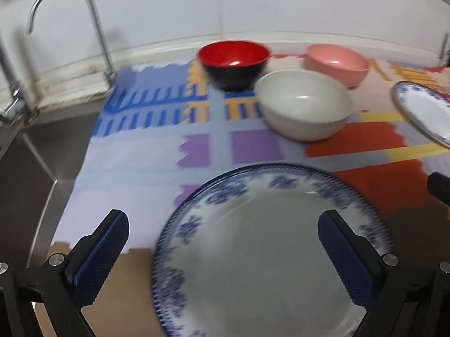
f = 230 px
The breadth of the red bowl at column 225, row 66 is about 0.09 m.
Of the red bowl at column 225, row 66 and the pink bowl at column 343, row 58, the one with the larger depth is the pink bowl.
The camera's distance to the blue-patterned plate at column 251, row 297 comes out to 0.15 m.
